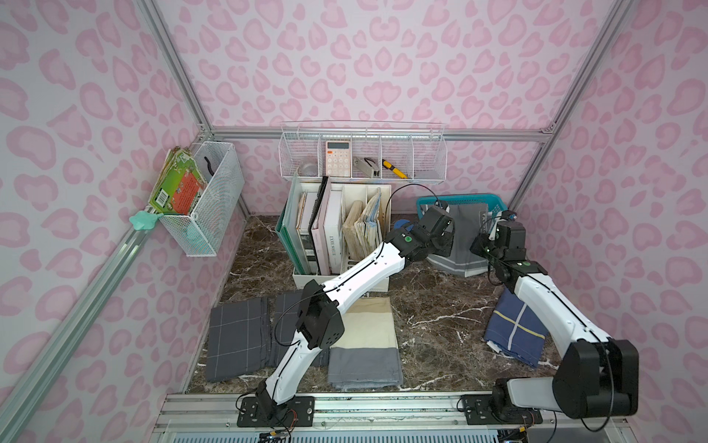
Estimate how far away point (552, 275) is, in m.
1.01
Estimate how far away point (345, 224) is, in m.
0.93
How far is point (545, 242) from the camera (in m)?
1.05
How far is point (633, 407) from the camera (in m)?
0.42
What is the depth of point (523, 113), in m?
0.94
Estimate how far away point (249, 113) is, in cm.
93.0
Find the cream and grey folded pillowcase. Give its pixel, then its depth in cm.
(367, 356), 83.0 cm
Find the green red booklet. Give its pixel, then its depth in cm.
(180, 183), 74.8 cm
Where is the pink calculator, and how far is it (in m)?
(338, 162), 0.966 m
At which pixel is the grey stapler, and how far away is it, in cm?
(366, 164), 100.9 cm
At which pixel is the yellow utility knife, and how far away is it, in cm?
(396, 171), 99.6 cm
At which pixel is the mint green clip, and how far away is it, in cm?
(141, 222), 63.2 cm
